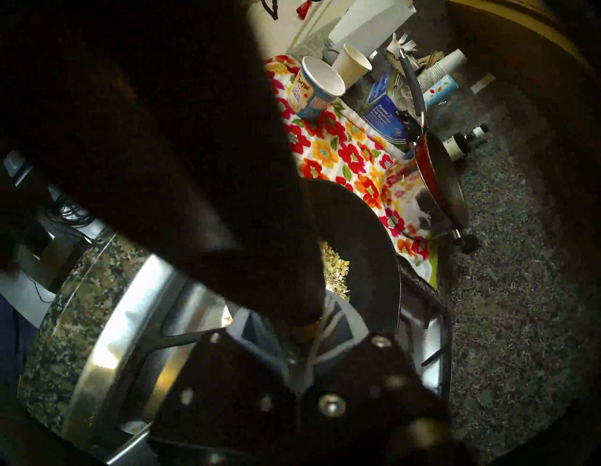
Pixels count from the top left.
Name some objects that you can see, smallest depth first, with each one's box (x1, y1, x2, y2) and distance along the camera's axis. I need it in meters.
1. black frying pan: [301, 178, 401, 332]; 0.240 m
2. chopped food: [320, 241, 350, 301]; 0.267 m
3. blue paper cup: [288, 56, 345, 120]; 0.368 m
4. red cooking pot: [399, 49, 479, 253]; 0.387 m
5. floral cloth towel: [265, 55, 438, 288]; 0.467 m
6. white paper cup: [332, 44, 372, 89]; 0.471 m
7. dark glass bottle: [443, 124, 489, 162]; 0.599 m
8. blue paper cup: [423, 74, 458, 109]; 0.705 m

